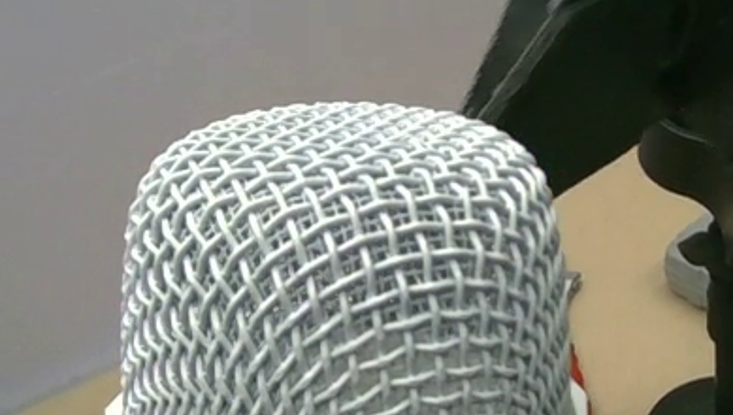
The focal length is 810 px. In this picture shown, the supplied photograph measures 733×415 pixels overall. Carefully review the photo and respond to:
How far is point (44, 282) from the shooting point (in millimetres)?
720

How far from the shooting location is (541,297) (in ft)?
0.240

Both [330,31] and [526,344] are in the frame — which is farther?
[330,31]

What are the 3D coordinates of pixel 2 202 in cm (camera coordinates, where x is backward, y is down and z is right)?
(-67.9, -0.2, -29.6)

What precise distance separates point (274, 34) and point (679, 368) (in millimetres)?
415

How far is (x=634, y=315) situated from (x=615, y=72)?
19.35 inches

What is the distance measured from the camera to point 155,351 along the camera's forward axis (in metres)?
0.072

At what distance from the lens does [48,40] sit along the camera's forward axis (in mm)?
637

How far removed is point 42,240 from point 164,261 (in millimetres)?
683

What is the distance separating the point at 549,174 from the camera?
0.581 feet

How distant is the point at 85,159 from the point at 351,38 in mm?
244

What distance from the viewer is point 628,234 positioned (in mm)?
693

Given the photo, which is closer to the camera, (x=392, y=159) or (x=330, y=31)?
(x=392, y=159)

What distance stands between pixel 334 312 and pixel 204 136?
23 millimetres

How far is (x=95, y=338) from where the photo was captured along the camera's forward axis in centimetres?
75.9

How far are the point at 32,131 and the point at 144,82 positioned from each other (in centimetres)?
9.5

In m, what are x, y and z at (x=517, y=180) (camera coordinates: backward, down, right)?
(-0.074, -0.002, 0.014)

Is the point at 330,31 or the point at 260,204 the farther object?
the point at 330,31

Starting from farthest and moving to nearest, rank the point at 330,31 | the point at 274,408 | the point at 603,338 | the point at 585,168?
the point at 330,31
the point at 603,338
the point at 585,168
the point at 274,408

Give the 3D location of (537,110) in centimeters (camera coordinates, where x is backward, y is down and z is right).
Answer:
(-15.8, -1.9, 3.4)

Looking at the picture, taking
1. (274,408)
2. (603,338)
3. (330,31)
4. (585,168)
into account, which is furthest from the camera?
(330,31)

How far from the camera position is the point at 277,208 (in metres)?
0.069

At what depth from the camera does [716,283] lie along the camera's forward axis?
1.327 ft
